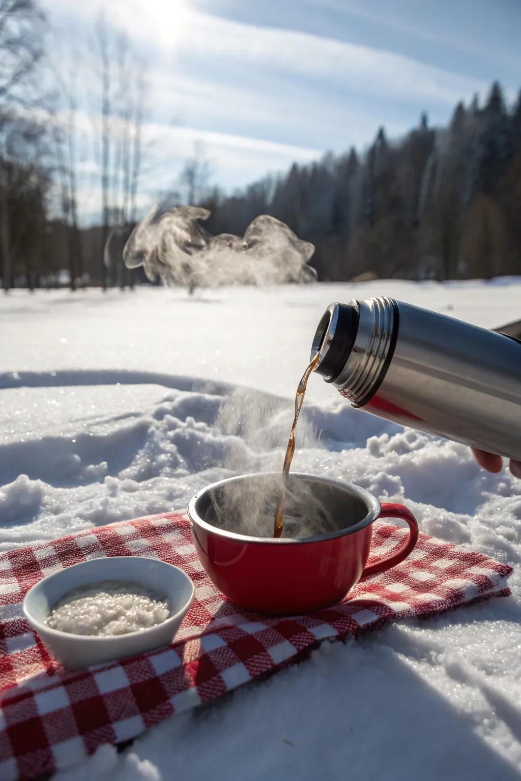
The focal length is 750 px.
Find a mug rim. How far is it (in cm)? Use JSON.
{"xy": [288, 540], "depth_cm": 39.2}
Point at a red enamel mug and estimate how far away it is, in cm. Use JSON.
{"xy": [290, 557], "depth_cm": 39.3}
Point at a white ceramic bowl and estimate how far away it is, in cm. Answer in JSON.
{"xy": [117, 643], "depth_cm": 36.6}
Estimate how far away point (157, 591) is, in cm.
41.1
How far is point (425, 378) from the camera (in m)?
0.457
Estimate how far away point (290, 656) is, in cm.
38.5
